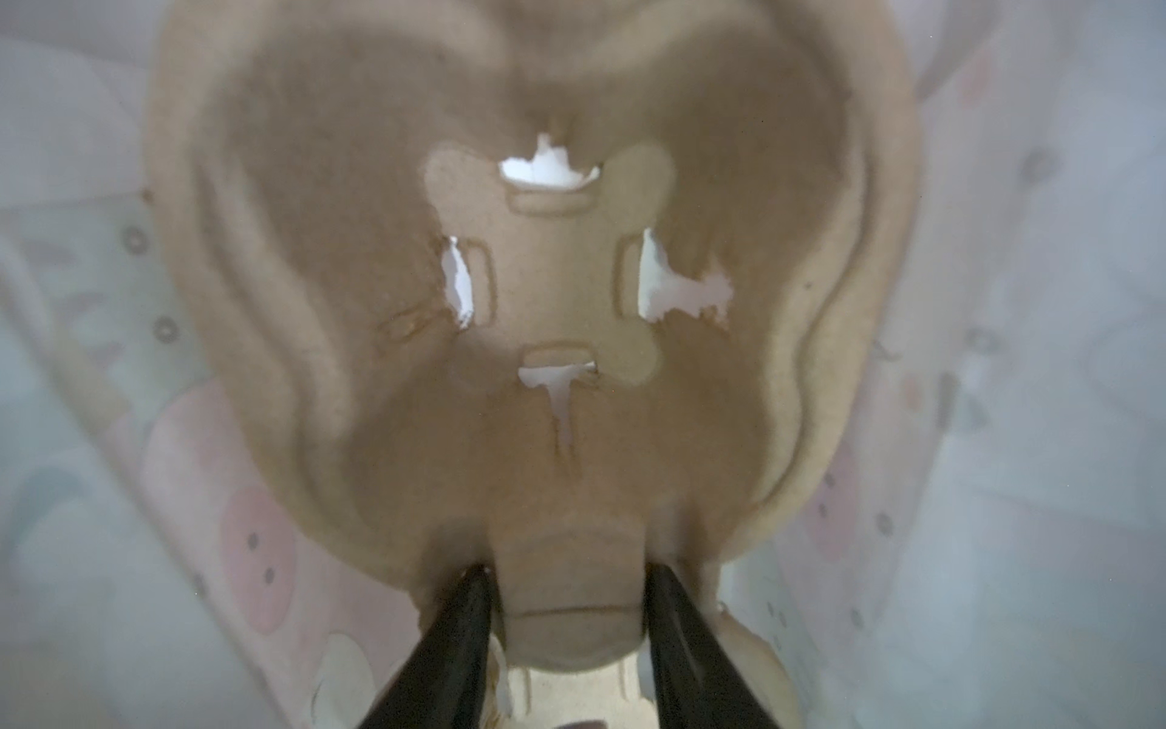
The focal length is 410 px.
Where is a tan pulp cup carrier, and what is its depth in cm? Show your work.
Position in the image: (337, 119)
Opposite edges: (201, 335), (871, 335)
Size in the image = 871 - 201 = 670 px
Physical size: about 11.1 cm
Depth = focal length * physical size / size in the image = 410 * 11.1 / 670 = 6.8 cm
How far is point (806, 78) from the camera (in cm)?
6.2
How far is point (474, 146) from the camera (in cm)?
10.0
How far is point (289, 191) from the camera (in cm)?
7.0
